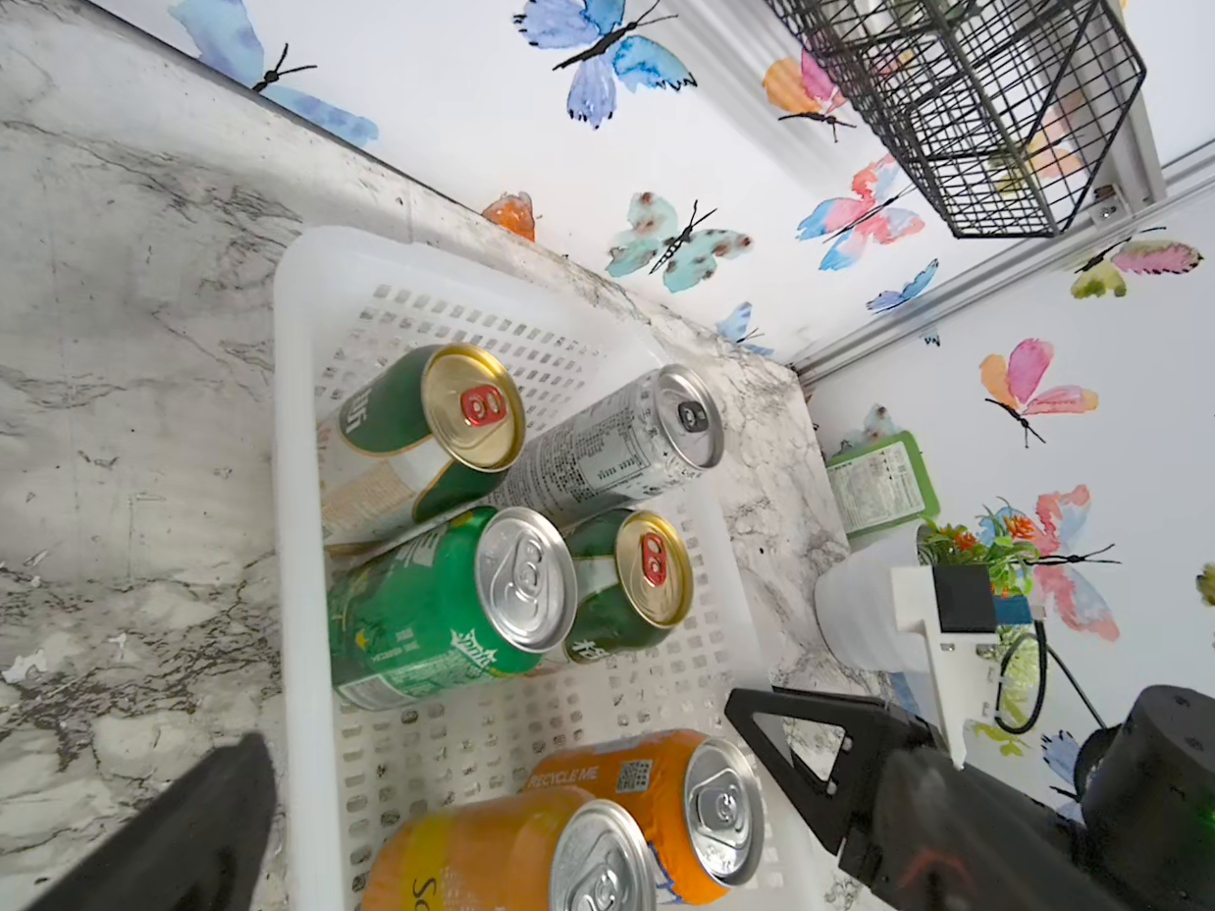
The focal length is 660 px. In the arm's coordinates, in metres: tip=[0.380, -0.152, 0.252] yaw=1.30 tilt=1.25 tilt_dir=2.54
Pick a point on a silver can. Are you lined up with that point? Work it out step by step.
Silver can: at (640, 441)
Where the gripper would land if lowered straight down: (110, 874)
Offset right in the picture ≈ 0.137 m
Offset up in the picture ≈ 0.166 m
Picture right, in the arm's axes = (cos(yaw), sin(yaw)) = (cos(1.30), sin(1.30)) = (0.267, 0.964)
Picture up, in the arm's axes = (-sin(yaw), cos(yaw)) = (-0.964, 0.267)
Move = offset right × picture right + offset up × picture up = 0.137 × (0.267, 0.964) + 0.166 × (-0.964, 0.267) = (-0.123, 0.176) m
Target = tip + move = (0.380, -0.152) + (-0.123, 0.176) = (0.257, 0.024) m
Distance to move = √((-0.123)² + 0.176²) = 0.215 m
Lined up (within 0.02 m)? 0.215 ≥ 0.02, so no
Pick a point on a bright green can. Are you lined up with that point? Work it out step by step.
Bright green can: at (450, 613)
Where the gripper would land if lowered straight down: (110, 874)
Offset right in the picture ≈ 0.059 m
Offset up in the picture ≈ 0.074 m
Picture right, in the arm's axes = (cos(yaw), sin(yaw)) = (cos(1.30), sin(1.30)) = (0.267, 0.964)
Picture up, in the arm's axes = (-sin(yaw), cos(yaw)) = (-0.964, 0.267)
Move = offset right × picture right + offset up × picture up = 0.059 × (0.267, 0.964) + 0.074 × (-0.964, 0.267) = (-0.056, 0.077) m
Target = tip + move = (0.380, -0.152) + (-0.056, 0.077) = (0.324, -0.075) m
Distance to move = √((-0.056)² + 0.077²) = 0.095 m
Lined up (within 0.02 m)? 0.095 ≥ 0.02, so no
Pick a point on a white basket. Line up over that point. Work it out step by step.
White basket: at (372, 298)
Where the gripper would land if lowered straight down: (110, 874)
Offset right in the picture ≈ 0.008 m
Offset up in the picture ≈ 0.199 m
Picture right, in the arm's axes = (cos(yaw), sin(yaw)) = (cos(1.30), sin(1.30)) = (0.267, 0.964)
Picture up, in the arm's axes = (-sin(yaw), cos(yaw)) = (-0.964, 0.267)
Move = offset right × picture right + offset up × picture up = 0.008 × (0.267, 0.964) + 0.199 × (-0.964, 0.267) = (-0.190, 0.061) m
Target = tip + move = (0.380, -0.152) + (-0.190, 0.061) = (0.190, -0.091) m
Distance to move = √((-0.190)² + 0.061²) = 0.200 m
Lined up before the move (within 0.02 m)? 0.200 ≥ 0.02, so no
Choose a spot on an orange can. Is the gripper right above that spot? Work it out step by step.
Orange can: at (509, 891)
Where the gripper would land if lowered straight down: (110, 874)
Offset right in the picture ≈ 0.099 m
Offset up in the picture ≈ -0.006 m
Picture right, in the arm's axes = (cos(yaw), sin(yaw)) = (cos(1.30), sin(1.30)) = (0.267, 0.964)
Picture up, in the arm's axes = (-sin(yaw), cos(yaw)) = (-0.964, 0.267)
Move = offset right × picture right + offset up × picture up = 0.099 × (0.267, 0.964) + (-0.006) × (-0.964, 0.267) = (0.032, 0.094) m
Target = tip + move = (0.380, -0.152) + (0.032, 0.094) = (0.412, -0.058) m
Distance to move = √(0.032² + 0.094²) = 0.099 m
Lined up (within 0.02 m)? 0.099 ≥ 0.02, so no
